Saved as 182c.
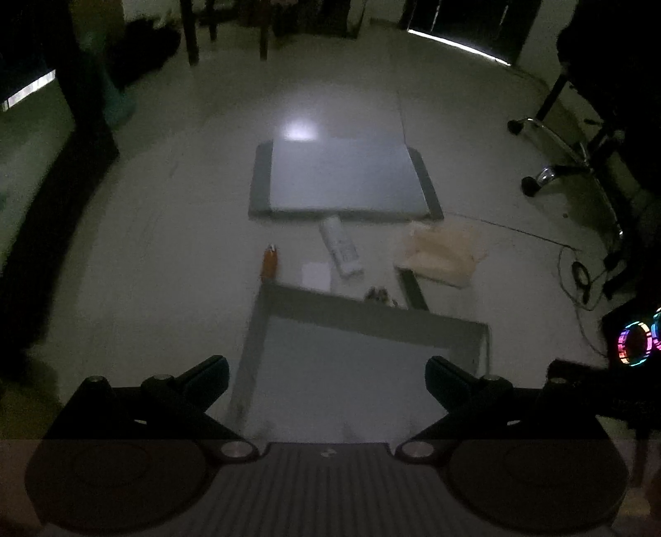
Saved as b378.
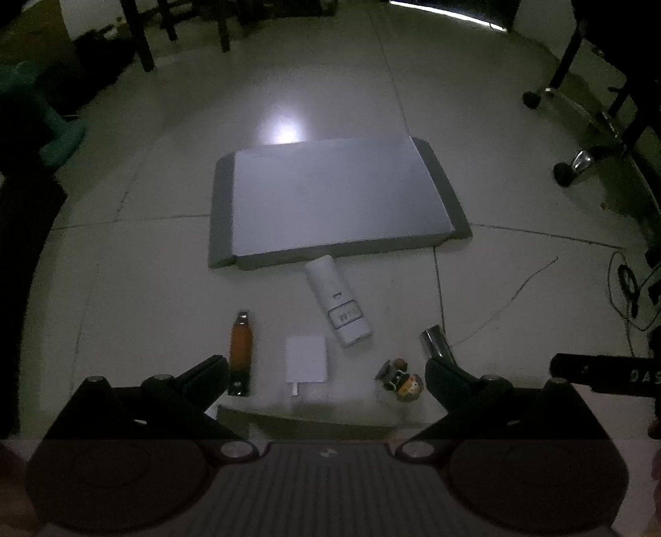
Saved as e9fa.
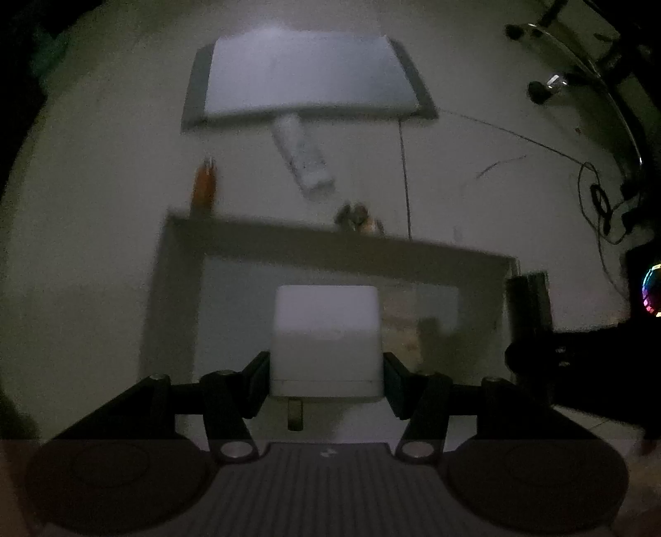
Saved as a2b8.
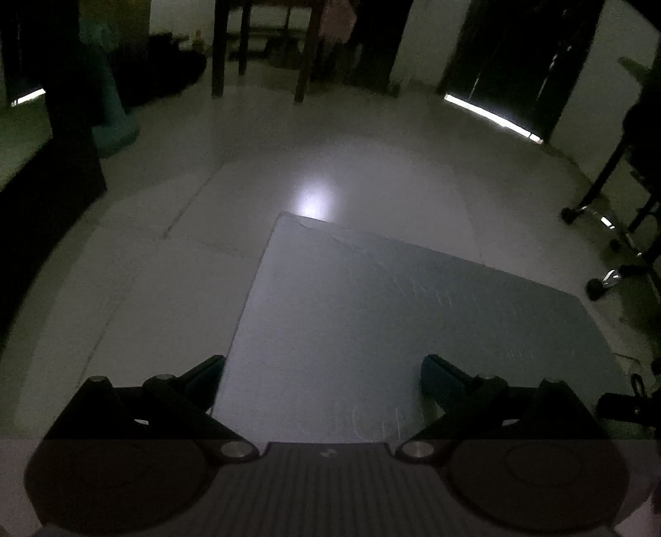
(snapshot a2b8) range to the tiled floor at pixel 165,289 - 42 centimetres
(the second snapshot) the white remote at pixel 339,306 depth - 42 centimetres
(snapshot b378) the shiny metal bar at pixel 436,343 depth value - 40 centimetres
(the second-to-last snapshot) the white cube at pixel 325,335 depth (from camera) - 13 centimetres
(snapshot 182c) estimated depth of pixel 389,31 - 134 centimetres
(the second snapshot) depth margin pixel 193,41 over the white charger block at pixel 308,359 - 51 centimetres
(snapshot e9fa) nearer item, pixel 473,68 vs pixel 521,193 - pixel 521,193
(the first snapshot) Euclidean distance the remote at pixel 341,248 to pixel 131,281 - 43 centimetres
